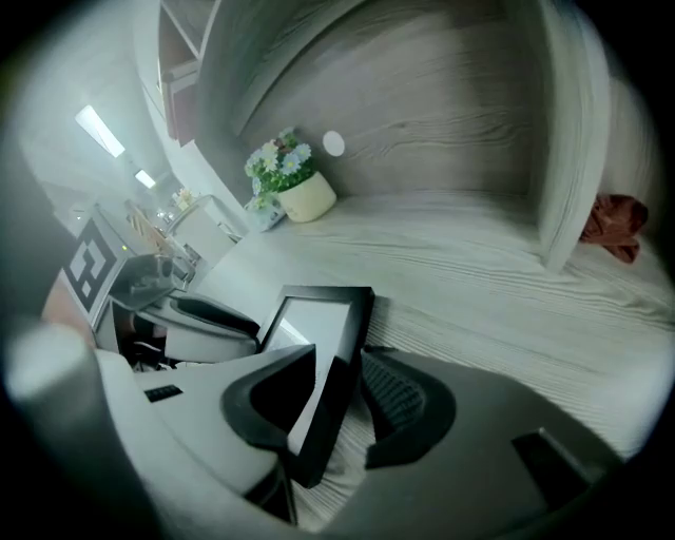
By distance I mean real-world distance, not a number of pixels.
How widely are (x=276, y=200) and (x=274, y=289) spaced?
0.28 metres

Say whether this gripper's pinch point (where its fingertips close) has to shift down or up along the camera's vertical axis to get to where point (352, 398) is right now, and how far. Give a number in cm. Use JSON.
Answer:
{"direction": "down", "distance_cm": 3.9}

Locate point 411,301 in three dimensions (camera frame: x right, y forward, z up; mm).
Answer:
(61, 124, -29)

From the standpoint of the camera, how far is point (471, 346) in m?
0.08

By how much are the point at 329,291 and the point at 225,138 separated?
0.55 meters

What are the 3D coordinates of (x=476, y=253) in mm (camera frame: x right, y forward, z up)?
(128, 120, 12)

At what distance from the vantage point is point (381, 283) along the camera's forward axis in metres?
0.15

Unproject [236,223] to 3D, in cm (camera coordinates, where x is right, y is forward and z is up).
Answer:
(-109.7, 152.1, 47.1)

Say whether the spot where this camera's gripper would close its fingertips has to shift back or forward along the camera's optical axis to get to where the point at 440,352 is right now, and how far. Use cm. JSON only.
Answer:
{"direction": "back", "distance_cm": 1.8}

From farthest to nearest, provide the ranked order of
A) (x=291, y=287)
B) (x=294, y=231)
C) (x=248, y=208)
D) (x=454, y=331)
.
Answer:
(x=248, y=208), (x=294, y=231), (x=291, y=287), (x=454, y=331)

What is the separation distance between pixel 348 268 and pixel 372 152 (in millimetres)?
203

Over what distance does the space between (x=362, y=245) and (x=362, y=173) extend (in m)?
0.17

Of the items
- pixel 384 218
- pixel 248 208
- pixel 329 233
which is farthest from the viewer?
pixel 248 208

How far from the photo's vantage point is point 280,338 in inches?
5.67

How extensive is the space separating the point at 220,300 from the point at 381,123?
428mm

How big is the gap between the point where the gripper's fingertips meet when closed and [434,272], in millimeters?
107

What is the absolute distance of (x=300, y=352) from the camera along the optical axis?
9.1 cm

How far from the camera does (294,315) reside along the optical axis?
156 mm

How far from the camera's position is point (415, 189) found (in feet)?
0.77

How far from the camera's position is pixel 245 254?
0.39 metres

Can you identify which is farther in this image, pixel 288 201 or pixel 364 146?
pixel 288 201

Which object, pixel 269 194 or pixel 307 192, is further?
pixel 269 194

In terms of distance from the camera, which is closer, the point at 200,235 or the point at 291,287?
the point at 291,287

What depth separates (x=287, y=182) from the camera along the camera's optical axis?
0.880 ft

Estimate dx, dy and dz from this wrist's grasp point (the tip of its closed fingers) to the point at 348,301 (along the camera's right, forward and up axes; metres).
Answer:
(0.016, 0.033, 0.022)

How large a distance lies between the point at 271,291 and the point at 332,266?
0.330 feet

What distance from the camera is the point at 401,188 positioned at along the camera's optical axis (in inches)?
9.79
